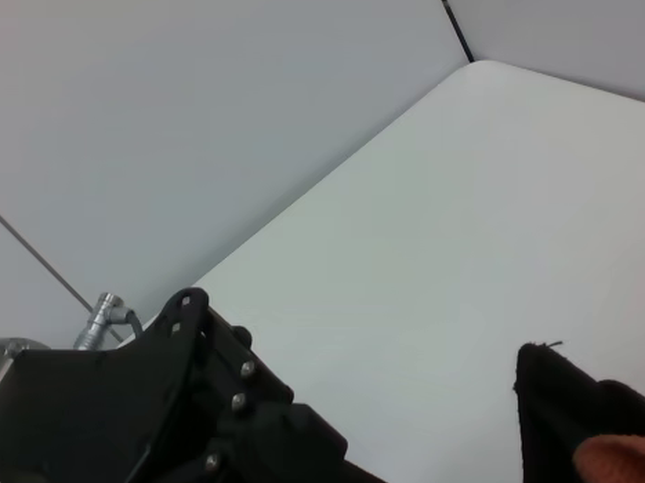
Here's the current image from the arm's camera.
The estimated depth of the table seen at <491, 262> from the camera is twenty-two inches.
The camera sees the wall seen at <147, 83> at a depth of twenty-six inches.
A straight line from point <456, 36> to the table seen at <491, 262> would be eleven inches long.
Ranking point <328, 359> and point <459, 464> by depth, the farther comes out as point <328, 359>.
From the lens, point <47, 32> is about twenty-four inches away.
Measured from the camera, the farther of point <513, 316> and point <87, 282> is point <87, 282>.
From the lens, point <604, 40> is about twenty-four inches away.
